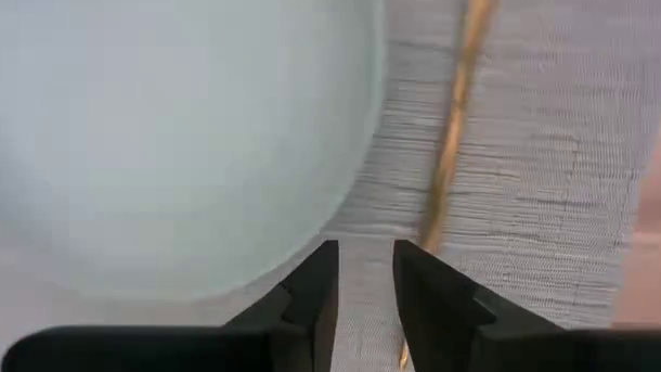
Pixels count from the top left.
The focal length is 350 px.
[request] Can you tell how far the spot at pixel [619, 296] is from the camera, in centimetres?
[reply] 16.4 cm
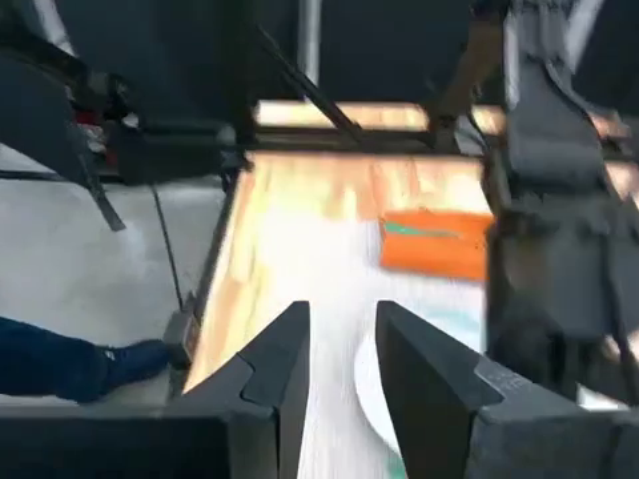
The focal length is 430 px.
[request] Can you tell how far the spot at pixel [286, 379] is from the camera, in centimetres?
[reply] 6.5 cm
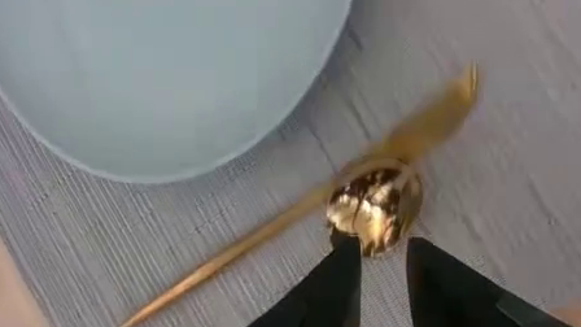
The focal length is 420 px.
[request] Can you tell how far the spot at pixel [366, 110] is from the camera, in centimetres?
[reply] 17.5 cm
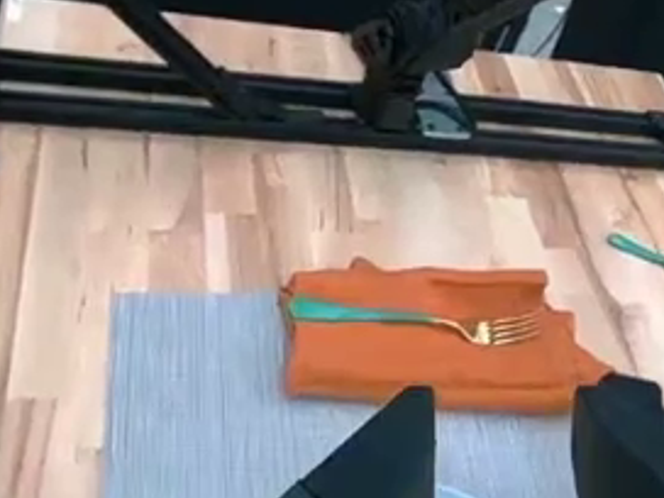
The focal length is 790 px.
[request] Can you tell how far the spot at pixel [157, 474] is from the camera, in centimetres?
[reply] 52.4 cm
